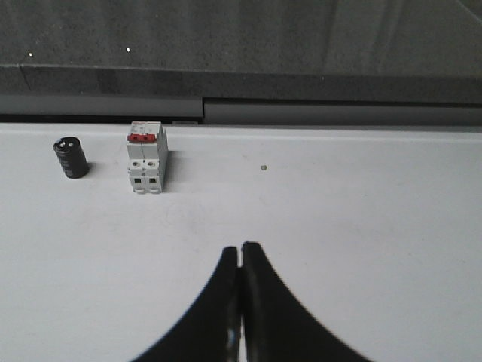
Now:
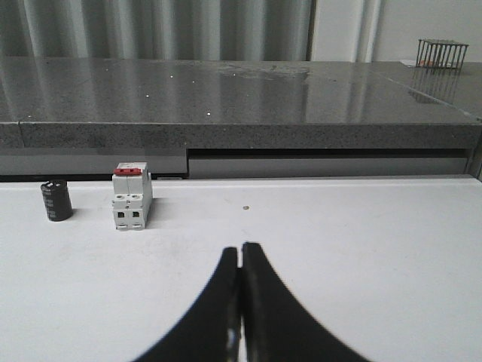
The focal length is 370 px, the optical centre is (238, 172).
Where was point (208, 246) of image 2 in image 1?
[225, 218]
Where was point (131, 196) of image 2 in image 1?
[147, 163]
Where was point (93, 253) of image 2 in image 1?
[113, 222]
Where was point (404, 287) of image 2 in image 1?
[414, 276]
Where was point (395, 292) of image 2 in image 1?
[404, 282]
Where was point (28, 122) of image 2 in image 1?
[29, 65]
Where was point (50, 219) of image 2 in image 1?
[67, 176]
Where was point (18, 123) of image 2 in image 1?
[19, 66]
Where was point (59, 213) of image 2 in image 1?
[75, 172]
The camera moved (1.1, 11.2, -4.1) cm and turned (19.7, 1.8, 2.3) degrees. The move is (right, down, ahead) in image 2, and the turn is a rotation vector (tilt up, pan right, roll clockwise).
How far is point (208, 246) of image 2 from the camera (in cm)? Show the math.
Match in image 1: (225, 218)
Lens distortion: small
Corrected for the turn = (225, 218) rotated by (-19.7, -1.8, -2.3) degrees = (216, 360)
Disparity in y = 360 - 246 = 114 px
Pixels from centre = 360 - 172 = 188 px
Depth = (focal length · move down - pixels from centre · move ahead) / disparity = (370 · 11.2 - 188 · (-4.1)) / 114 = (4144 - (-770.8)) / 114 = 4914.8 / 114 = 43.1 cm
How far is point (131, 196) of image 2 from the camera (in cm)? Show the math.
Match in image 1: (147, 163)
Lens distortion: small
Corrected for the turn = (147, 163) rotated by (-19.7, -1.8, -2.3) degrees = (131, 299)
Disparity in y = 299 - 196 = 103 px
Pixels from centre = 299 - 172 = 127 px
Depth = (focal length · move down - pixels from centre · move ahead) / disparity = (370 · 11.2 - 127 · (-4.1)) / 103 = (4144 - (-520.7)) / 103 = 4664.7 / 103 = 45.3 cm
